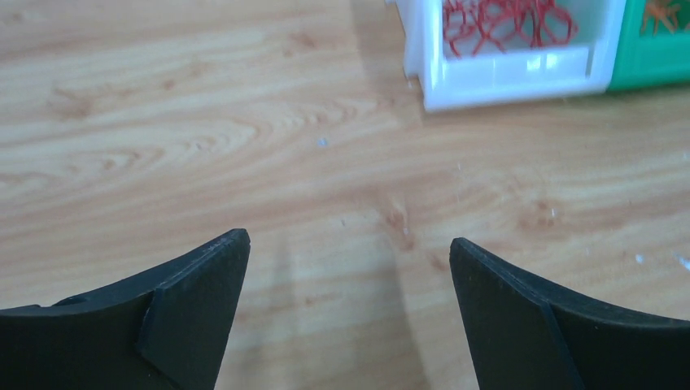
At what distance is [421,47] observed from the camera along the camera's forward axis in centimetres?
21.4

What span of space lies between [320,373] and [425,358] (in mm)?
54

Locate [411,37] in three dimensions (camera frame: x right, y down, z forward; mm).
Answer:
(40, -109, 236)

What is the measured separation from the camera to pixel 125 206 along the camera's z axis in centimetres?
22.5

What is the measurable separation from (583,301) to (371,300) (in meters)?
0.122

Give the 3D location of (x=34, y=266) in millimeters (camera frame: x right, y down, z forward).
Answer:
(-190, 41, 209)

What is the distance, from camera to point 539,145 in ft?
0.779

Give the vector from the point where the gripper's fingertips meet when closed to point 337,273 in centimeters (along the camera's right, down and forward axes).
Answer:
(-0.7, 2.4, 5.2)

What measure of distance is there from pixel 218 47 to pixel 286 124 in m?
0.106

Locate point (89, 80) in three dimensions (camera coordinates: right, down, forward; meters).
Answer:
(-0.211, -0.095, 0.279)

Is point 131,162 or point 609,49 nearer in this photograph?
point 609,49

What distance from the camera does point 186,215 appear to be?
0.725 ft

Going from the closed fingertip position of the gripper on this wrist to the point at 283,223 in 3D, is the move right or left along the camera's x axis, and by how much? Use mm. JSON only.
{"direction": "left", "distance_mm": 41}

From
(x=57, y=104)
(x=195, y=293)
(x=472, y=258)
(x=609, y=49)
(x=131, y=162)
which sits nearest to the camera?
(x=195, y=293)

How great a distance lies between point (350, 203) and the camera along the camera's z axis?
222 millimetres

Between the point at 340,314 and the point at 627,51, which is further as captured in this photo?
the point at 627,51

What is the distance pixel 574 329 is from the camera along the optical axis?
68 millimetres

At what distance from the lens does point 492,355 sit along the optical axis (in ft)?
0.344

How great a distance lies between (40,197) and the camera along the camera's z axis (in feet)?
0.756

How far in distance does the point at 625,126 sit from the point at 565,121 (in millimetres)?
40

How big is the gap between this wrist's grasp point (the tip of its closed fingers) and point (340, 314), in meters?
0.061

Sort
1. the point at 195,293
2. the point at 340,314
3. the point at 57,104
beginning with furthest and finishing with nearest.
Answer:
the point at 57,104 > the point at 340,314 > the point at 195,293

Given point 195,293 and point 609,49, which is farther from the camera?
point 609,49

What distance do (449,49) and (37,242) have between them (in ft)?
1.005

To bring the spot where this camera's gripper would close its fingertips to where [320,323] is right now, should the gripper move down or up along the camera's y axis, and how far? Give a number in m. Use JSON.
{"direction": "down", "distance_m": 0.049}

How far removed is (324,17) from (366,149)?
145 mm

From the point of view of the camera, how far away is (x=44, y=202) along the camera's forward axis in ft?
0.749
